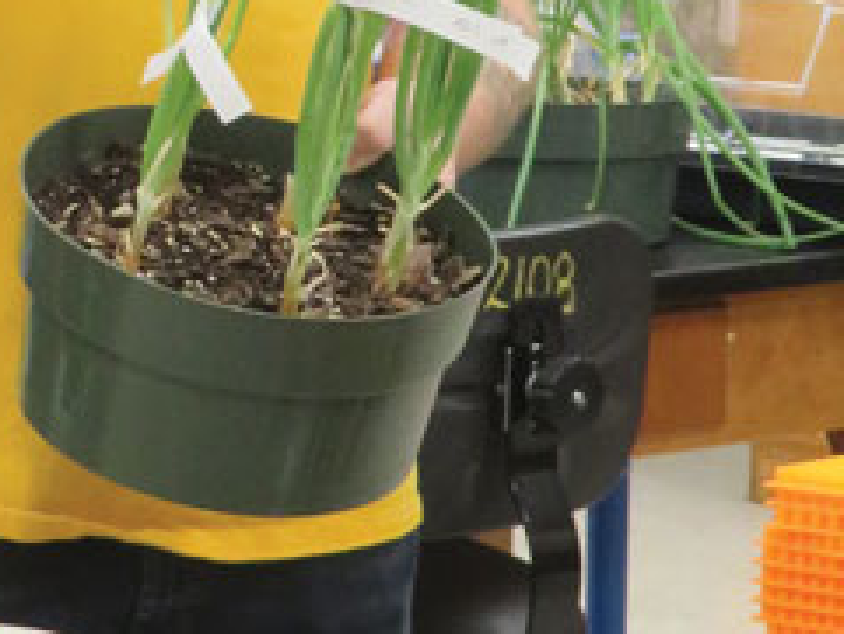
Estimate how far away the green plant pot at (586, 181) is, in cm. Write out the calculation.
Opposite edges: (459, 187), (678, 187)
Actual span: about 17.1 cm
Apparent span = 678 - 459 = 219 px
Focal length: about 3880 px
Depth = focal length * actual span / apparent span = 3880 * 17.1 / 219 = 303.0 cm
